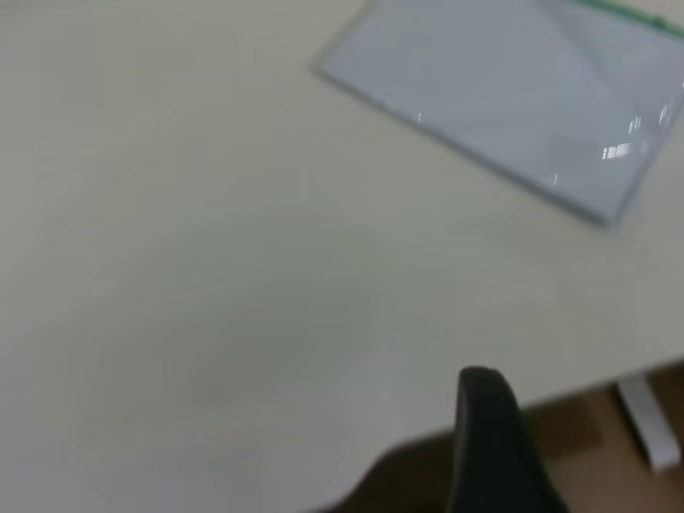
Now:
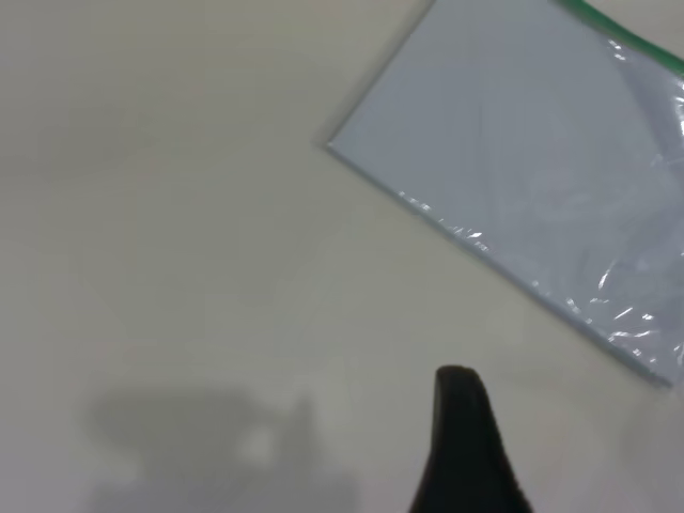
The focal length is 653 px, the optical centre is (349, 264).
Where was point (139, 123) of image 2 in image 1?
[177, 58]
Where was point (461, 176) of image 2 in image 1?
[424, 86]
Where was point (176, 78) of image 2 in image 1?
[206, 31]
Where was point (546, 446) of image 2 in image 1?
[499, 267]
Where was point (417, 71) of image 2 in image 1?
[388, 22]
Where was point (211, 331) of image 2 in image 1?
[222, 185]
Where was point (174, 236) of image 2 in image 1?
[198, 125]
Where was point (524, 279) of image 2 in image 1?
[477, 153]
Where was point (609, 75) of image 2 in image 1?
[547, 21]
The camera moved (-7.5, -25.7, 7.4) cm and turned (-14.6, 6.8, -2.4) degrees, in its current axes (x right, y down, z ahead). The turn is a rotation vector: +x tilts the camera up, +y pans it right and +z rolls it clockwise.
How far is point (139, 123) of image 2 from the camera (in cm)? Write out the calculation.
Same point in image 1: (177, 58)
Lens distortion: small
Corrected for the turn = (177, 58) rotated by (14.6, -6.8, 2.4) degrees = (76, -171)
Shift in y = -171 - 123 = -294 px
Pixels from centre = -171 - 264 = -435 px
Depth = (focal length * move down - pixels from centre * move ahead) / shift = (653 * (-25.7) - (-435) * 7.4) / (-294) = (-16782.1 - (-3219)) / (-294) = -13563.1 / (-294) = 46.1 cm
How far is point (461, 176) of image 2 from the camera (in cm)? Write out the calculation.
Same point in image 1: (424, 86)
Lens distortion: small
Corrected for the turn = (424, 86) rotated by (14.6, -6.8, 2.4) degrees = (362, -106)
Shift in y = -106 - 176 = -282 px
Pixels from centre = -106 - 264 = -370 px
Depth = (focal length * move down - pixels from centre * move ahead) / shift = (653 * (-25.7) - (-370) * 7.4) / (-282) = (-16782.1 - (-2738)) / (-282) = -14044.1 / (-282) = 49.8 cm
